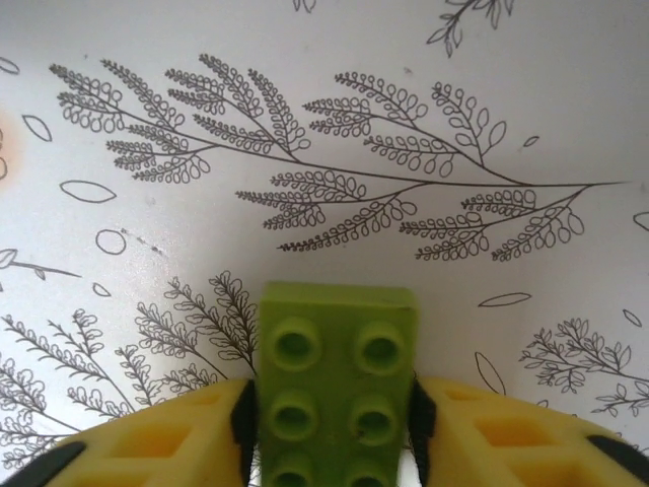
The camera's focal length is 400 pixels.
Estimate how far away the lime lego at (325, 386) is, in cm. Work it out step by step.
Physical size ≈ 3.2 cm
Edge pixels: (256, 383), (411, 391)
Apparent size = √((411 − 256)² + (391 − 383)²) = 155 px
Depth = focal length × physical size ÷ apparent size = 400 × 3.2 ÷ 155 = 8.3 cm
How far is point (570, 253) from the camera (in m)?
0.081
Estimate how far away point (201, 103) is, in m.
0.076
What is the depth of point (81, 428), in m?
0.097
